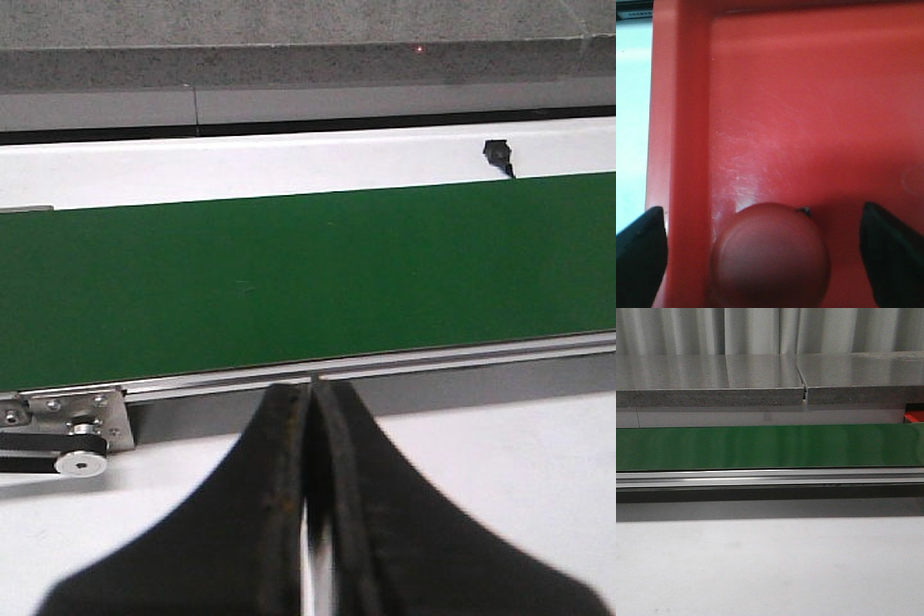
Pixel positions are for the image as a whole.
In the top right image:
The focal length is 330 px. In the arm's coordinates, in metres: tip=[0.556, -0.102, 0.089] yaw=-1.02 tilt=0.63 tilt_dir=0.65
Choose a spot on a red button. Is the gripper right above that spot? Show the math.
Red button: pixel (770, 254)
Spot straight below the gripper: (770, 230)
Error right in the picture ≈ 0.001 m
Error up in the picture ≈ -0.008 m
Picture right, in the arm's axes = (cos(yaw), sin(yaw)) = (cos(-1.02), sin(-1.02)) = (0.523, -0.852)
Picture up, in the arm's axes = (-sin(yaw), cos(yaw)) = (0.852, 0.523)
Move = error right × picture right + error up × picture up = 0.001 × (0.523, -0.852) + (-0.008) × (0.852, 0.523) = (-0.006, -0.005) m
New position = tip + move = (0.556, -0.102) + (-0.006, -0.005) = (0.550, -0.107) m
Distance to move = √((-0.006)² + (-0.005)²) = 0.008 m
Lined up (within 0.02 m)? 0.008 < 0.02, so yes
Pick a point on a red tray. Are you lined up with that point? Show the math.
Red tray: pixel (831, 108)
Spot straight below the gripper: (770, 230)
Error right in the picture ≈ 0.033 m
Error up in the picture ≈ 0.067 m
Picture right, in the arm's axes = (cos(yaw), sin(yaw)) = (cos(-1.02), sin(-1.02)) = (0.523, -0.852)
Picture up, in the arm's axes = (-sin(yaw), cos(yaw)) = (0.852, 0.523)
Move = error right × picture right + error up × picture up = 0.033 × (0.523, -0.852) + 0.067 × (0.852, 0.523) = (0.074, 0.007) m
New position = tip + move = (0.556, -0.102) + (0.074, 0.007) = (0.630, -0.095) m
Distance to move = √(0.074² + 0.007²) = 0.074 m
Lined up (within 0.02 m)? 0.074 ≥ 0.02, so no
